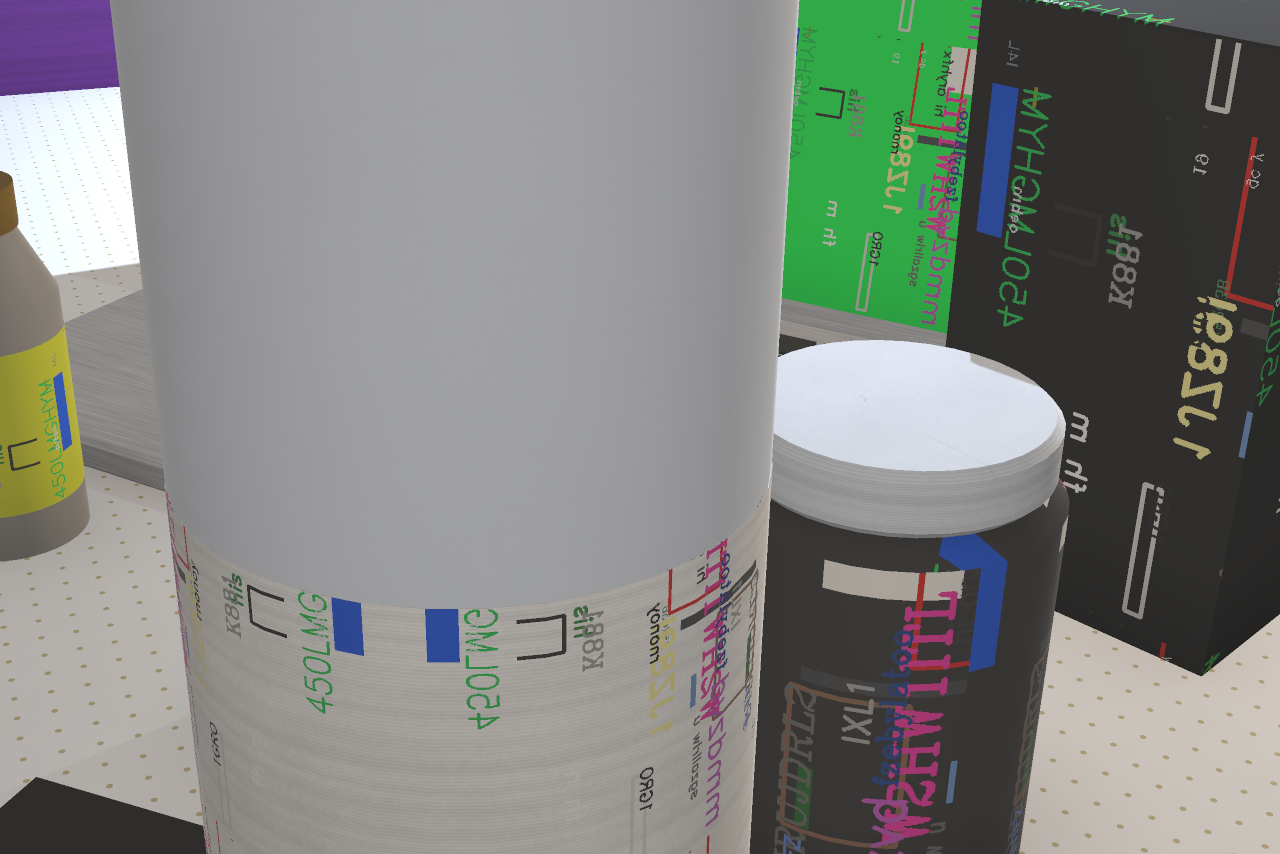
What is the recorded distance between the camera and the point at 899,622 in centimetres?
34.5

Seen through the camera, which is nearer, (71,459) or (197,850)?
(197,850)

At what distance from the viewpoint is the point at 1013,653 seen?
0.358m

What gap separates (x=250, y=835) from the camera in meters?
0.244

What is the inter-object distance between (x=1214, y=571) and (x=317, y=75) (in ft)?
1.139

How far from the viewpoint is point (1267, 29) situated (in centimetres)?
42.7

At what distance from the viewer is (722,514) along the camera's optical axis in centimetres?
22.9

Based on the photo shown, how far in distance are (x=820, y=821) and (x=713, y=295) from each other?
19.0 centimetres

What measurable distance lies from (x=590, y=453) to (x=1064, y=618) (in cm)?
32.9

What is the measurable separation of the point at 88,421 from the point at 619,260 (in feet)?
1.404

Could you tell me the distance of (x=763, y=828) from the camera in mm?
381

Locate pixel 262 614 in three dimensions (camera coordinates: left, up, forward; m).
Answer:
(0.049, -0.024, 0.223)

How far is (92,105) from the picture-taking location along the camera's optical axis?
38.65 inches

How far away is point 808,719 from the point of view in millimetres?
361

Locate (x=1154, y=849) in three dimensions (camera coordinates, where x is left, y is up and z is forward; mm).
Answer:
(-124, -102, 414)

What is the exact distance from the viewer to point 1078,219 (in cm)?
46.3

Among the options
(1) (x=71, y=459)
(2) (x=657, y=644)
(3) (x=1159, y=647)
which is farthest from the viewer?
(1) (x=71, y=459)

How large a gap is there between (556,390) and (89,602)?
34.1 cm

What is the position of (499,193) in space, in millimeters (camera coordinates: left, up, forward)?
(16, 26, 192)

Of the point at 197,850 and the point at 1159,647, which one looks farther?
the point at 1159,647

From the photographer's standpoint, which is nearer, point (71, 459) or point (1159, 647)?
point (1159, 647)

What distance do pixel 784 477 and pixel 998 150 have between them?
169 mm

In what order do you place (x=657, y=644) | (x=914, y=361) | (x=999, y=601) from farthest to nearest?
(x=914, y=361), (x=999, y=601), (x=657, y=644)
